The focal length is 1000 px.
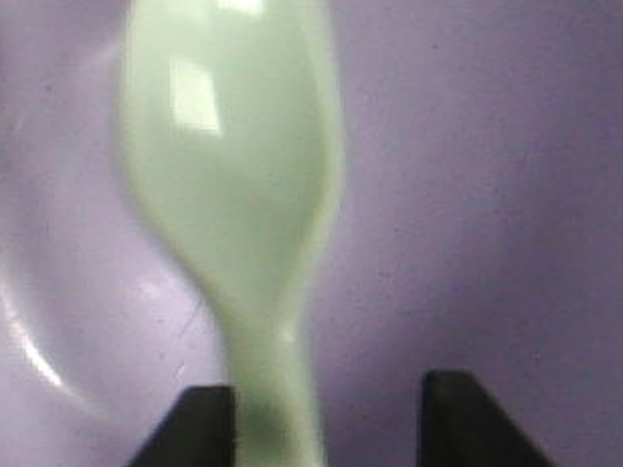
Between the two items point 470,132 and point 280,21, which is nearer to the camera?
point 280,21

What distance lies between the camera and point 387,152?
184mm

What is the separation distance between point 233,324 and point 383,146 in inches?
2.72

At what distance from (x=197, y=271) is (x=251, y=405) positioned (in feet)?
0.074

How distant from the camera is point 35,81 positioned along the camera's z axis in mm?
164

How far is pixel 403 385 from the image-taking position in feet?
0.577

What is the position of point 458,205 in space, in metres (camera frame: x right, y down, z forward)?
(0.026, -0.005, 0.178)

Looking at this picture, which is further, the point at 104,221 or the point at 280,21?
the point at 104,221

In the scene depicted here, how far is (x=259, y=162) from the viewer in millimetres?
135

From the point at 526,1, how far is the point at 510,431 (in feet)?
0.256

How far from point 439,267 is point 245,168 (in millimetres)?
57

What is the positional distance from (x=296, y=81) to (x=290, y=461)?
0.171ft

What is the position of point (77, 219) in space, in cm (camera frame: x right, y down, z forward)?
(-4.0, -0.3, 17.1)

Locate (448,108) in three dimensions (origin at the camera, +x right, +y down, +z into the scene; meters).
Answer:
(0.024, -0.022, 0.173)

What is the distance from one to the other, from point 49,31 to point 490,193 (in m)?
0.078

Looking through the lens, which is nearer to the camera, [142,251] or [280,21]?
[280,21]

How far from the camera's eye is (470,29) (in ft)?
0.535

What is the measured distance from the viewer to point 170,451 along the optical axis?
9.7cm

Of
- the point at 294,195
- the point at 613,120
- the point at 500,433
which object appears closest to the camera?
the point at 500,433

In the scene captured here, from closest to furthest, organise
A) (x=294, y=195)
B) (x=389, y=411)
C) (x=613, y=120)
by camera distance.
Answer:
(x=294, y=195), (x=613, y=120), (x=389, y=411)

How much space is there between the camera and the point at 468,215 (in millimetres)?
176

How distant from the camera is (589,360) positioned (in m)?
0.157

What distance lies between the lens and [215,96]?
13.9 centimetres
